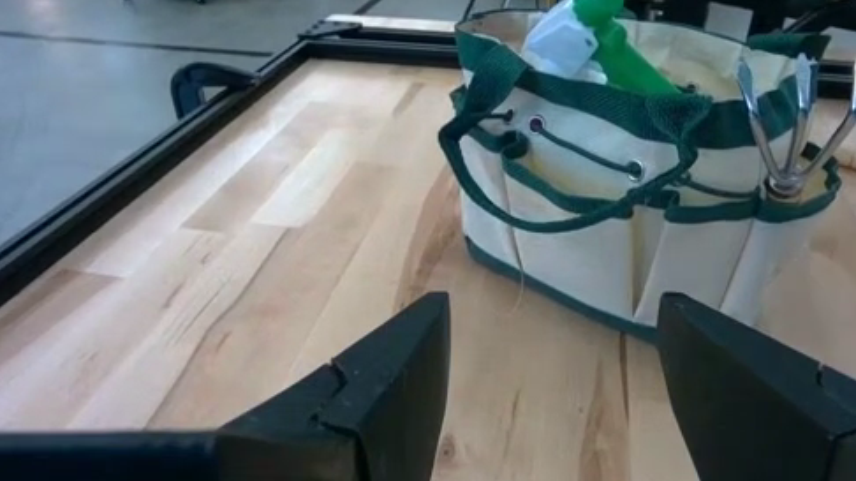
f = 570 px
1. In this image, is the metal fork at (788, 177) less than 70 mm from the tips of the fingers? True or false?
False.
